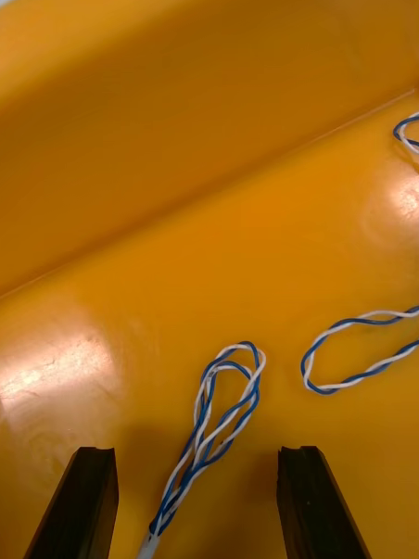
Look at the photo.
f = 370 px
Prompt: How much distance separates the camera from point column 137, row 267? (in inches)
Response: 4.6 inches, roughly.

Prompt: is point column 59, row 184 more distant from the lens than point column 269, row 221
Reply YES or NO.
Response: NO.

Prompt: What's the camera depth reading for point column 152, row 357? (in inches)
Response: It's 4.5 inches away.

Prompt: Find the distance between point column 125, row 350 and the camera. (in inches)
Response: I'd say 4.5 inches.

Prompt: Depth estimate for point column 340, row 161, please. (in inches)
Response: It's about 4.5 inches away.

